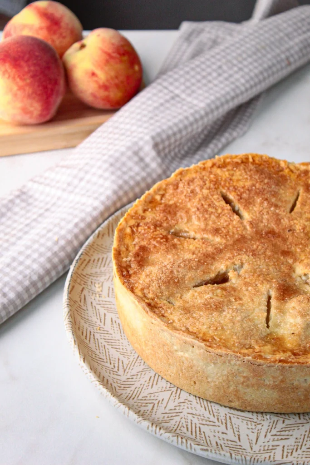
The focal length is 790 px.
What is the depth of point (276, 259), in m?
0.546
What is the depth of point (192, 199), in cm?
58.9
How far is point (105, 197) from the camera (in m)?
0.637
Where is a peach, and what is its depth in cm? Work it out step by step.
Pixel: (103, 70)
Edge pixels: (85, 38), (124, 104)
Size in pixels = √((124 - 85)² + (104 - 38)²) = 77 px
Actual size ≈ 7.0 cm
Distance = focal length · actual size / size in pixels = 790 · 7.0 / 77 = 71.8 cm
